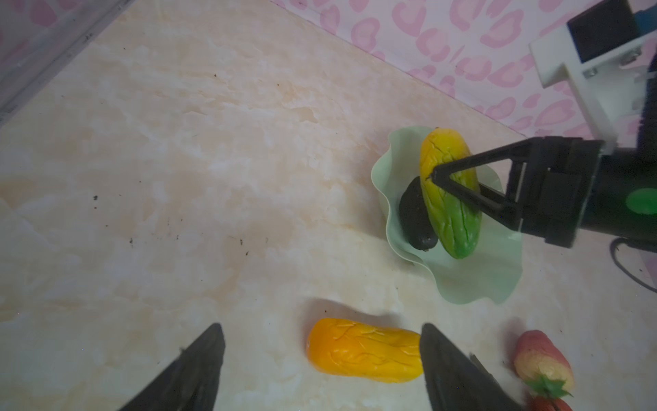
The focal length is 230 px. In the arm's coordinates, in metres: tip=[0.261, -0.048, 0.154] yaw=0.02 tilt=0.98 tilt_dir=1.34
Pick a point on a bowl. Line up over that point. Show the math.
Bowl: at (475, 277)
Spot straight below the gripper: (263, 334)
Error right in the picture ≈ 0.246 m
Error up in the picture ≈ 0.056 m
Picture right, in the arm's axes = (cos(yaw), sin(yaw)) = (cos(0.02), sin(0.02)) = (1.000, 0.020)
Picture up, in the arm's axes = (-sin(yaw), cos(yaw)) = (-0.020, 1.000)
Move = error right · picture right + error up · picture up = 0.246 · (1.000, 0.020) + 0.056 · (-0.020, 1.000) = (0.245, 0.061) m
New position = tip + move = (0.261, -0.048) + (0.245, 0.061) = (0.506, 0.013) m
Length of the move = √(0.245² + 0.061²) = 0.252 m
Already lined up (within 0.02 m)? 0.252 ≥ 0.02, so no
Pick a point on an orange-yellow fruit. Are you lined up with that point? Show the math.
Orange-yellow fruit: at (350, 348)
Spot straight below the gripper: (263, 334)
Error right in the picture ≈ 0.069 m
Error up in the picture ≈ -0.010 m
Picture right, in the arm's axes = (cos(yaw), sin(yaw)) = (cos(0.02), sin(0.02)) = (1.000, 0.020)
Picture up, in the arm's axes = (-sin(yaw), cos(yaw)) = (-0.020, 1.000)
Move = error right · picture right + error up · picture up = 0.069 · (1.000, 0.020) + (-0.010) · (-0.020, 1.000) = (0.069, -0.009) m
New position = tip + move = (0.261, -0.048) + (0.069, -0.009) = (0.330, -0.057) m
Length of the move = √(0.069² + (-0.009)²) = 0.070 m
Lined up (within 0.02 m)? 0.070 ≥ 0.02, so no
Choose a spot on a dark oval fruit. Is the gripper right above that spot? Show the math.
Dark oval fruit: at (421, 236)
Spot straight below the gripper: (263, 334)
Error right in the picture ≈ 0.174 m
Error up in the picture ≈ 0.099 m
Picture right, in the arm's axes = (cos(yaw), sin(yaw)) = (cos(0.02), sin(0.02)) = (1.000, 0.020)
Picture up, in the arm's axes = (-sin(yaw), cos(yaw)) = (-0.020, 1.000)
Move = error right · picture right + error up · picture up = 0.174 · (1.000, 0.020) + 0.099 · (-0.020, 1.000) = (0.172, 0.102) m
New position = tip + move = (0.261, -0.048) + (0.172, 0.102) = (0.433, 0.054) m
Length of the move = √(0.172² + 0.102²) = 0.200 m
Lined up (within 0.02 m)? 0.200 ≥ 0.02, so no
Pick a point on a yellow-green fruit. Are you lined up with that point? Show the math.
Yellow-green fruit: at (455, 220)
Spot straight below the gripper: (263, 334)
Error right in the picture ≈ 0.168 m
Error up in the picture ≈ 0.095 m
Picture right, in the arm's axes = (cos(yaw), sin(yaw)) = (cos(0.02), sin(0.02)) = (1.000, 0.020)
Picture up, in the arm's axes = (-sin(yaw), cos(yaw)) = (-0.020, 1.000)
Move = error right · picture right + error up · picture up = 0.168 · (1.000, 0.020) + 0.095 · (-0.020, 1.000) = (0.166, 0.098) m
New position = tip + move = (0.261, -0.048) + (0.166, 0.098) = (0.427, 0.050) m
Length of the move = √(0.166² + 0.098²) = 0.193 m
Lined up (within 0.02 m)? 0.193 ≥ 0.02, so no
